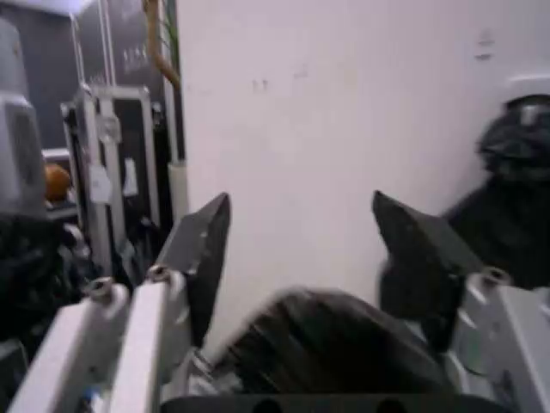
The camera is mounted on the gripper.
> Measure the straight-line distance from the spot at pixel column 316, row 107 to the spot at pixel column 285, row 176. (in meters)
about 0.125 meters
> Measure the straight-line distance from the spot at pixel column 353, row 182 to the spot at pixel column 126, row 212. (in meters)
about 0.934 meters
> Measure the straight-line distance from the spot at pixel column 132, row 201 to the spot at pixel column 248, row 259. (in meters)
about 0.687 meters
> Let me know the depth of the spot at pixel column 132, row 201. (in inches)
about 44.7 inches
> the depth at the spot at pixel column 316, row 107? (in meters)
about 0.505 meters
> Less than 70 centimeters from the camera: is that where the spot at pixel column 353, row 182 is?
yes
